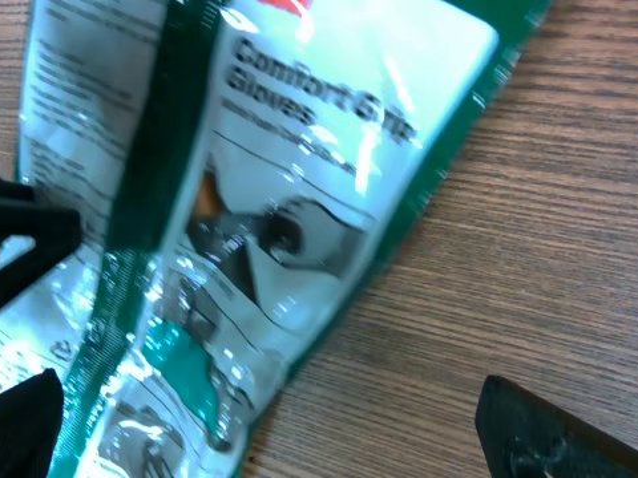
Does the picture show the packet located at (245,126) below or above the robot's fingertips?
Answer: Above
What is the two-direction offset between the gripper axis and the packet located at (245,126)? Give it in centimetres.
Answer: Left by 0.7 cm, up by 5.0 cm
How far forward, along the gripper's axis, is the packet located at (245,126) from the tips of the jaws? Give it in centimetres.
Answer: 4.8 cm
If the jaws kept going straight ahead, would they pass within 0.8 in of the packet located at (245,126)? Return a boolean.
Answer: False
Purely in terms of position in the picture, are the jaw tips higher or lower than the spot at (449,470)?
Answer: Higher
